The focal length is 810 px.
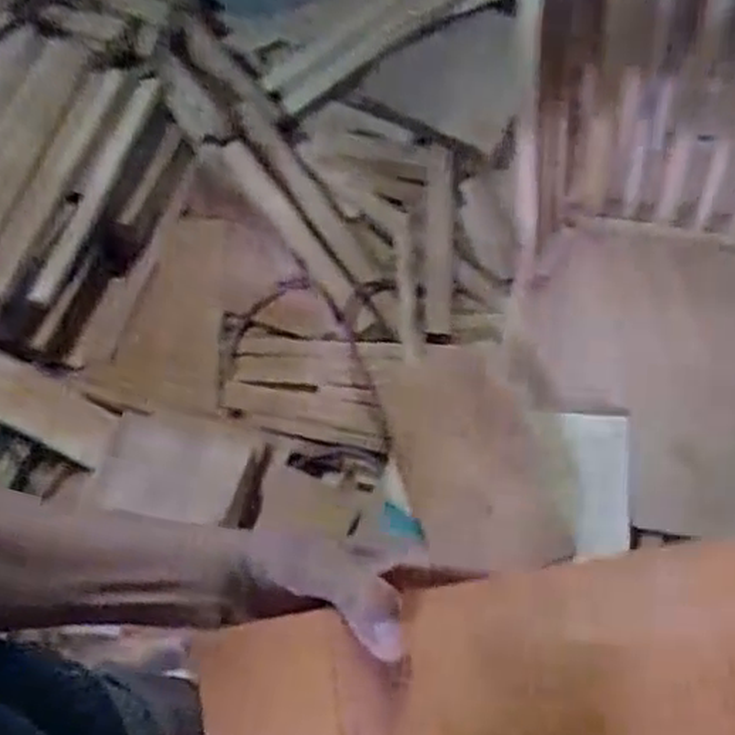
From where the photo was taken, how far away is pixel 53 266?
1502mm

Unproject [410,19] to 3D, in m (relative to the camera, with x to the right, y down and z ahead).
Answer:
(0.097, -0.643, 1.648)

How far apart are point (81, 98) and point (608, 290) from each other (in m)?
0.96

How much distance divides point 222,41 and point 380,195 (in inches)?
15.42

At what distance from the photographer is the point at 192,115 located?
5.232 ft

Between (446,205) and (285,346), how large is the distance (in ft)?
1.30

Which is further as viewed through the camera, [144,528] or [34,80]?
[34,80]

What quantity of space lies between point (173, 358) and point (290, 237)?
306 millimetres

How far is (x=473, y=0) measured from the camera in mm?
1507

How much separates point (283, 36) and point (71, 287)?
1.944ft

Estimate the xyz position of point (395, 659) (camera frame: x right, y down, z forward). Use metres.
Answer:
(0.013, 0.136, 0.364)

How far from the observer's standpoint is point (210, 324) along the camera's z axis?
1576 millimetres

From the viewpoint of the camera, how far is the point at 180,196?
1638 mm

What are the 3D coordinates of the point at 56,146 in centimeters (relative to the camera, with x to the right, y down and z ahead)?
(-50.5, -35.4, 153.1)

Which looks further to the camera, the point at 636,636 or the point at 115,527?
the point at 115,527

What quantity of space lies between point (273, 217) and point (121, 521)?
1.20 meters

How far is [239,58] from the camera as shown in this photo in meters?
1.64

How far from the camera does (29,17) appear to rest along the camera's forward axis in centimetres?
161.1

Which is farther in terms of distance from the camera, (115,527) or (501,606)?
(115,527)

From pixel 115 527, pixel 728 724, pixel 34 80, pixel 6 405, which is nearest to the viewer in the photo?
pixel 728 724

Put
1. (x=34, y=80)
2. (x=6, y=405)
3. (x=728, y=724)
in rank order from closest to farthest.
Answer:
(x=728, y=724) < (x=6, y=405) < (x=34, y=80)

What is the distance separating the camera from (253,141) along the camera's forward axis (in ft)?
5.26

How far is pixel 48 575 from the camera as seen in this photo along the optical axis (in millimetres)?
425
